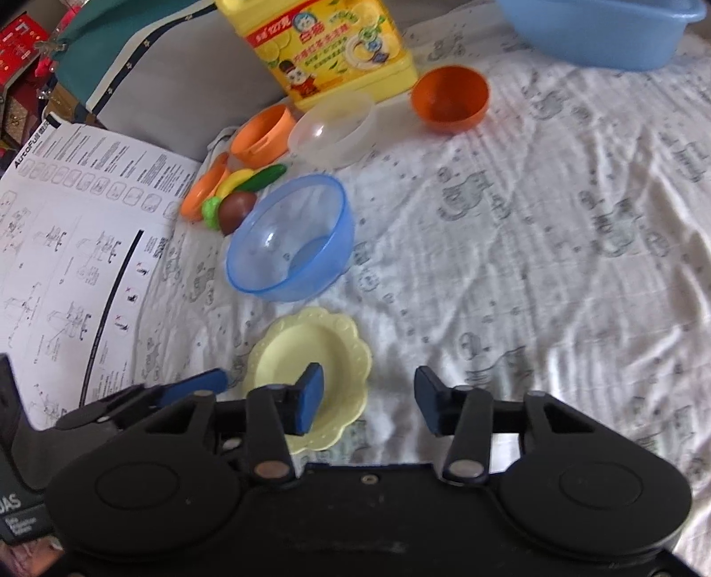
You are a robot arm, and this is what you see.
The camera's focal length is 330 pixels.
Judging from the image, how far is the yellow detergent jug at pixel (x=329, y=45) from the small orange bowl at pixel (x=449, y=97) (centimeters)?
Answer: They're about 14.0 cm apart.
In this picture, how far from the camera is the orange dish at pixel (x=202, y=189) (centimeters)?
Answer: I'd say 43.2 cm.
What's the spatial distance between point (x=480, y=196) and the pale yellow scalloped plate at pixel (x=307, y=350) (centimeters)?
Answer: About 16.0 cm.
How far back from the lens is the yellow detergent jug at pixel (x=329, y=45) (centimeters)?
Answer: Maybe 26.6 cm.
How far is point (x=437, y=337) to the orange dish at pixel (x=202, y=189) (centimeters)?
Answer: Around 41.9 cm, point to point.
I'd like the distance from the camera to the pale yellow scalloped plate at pixel (x=307, y=350). Answer in centimeters.
Answer: Estimated at 22.0 cm.
In terms of depth, which comes first from the camera: point (x=552, y=163) or the small orange bowl at pixel (x=449, y=97)?
Answer: Point (x=552, y=163), it seems.
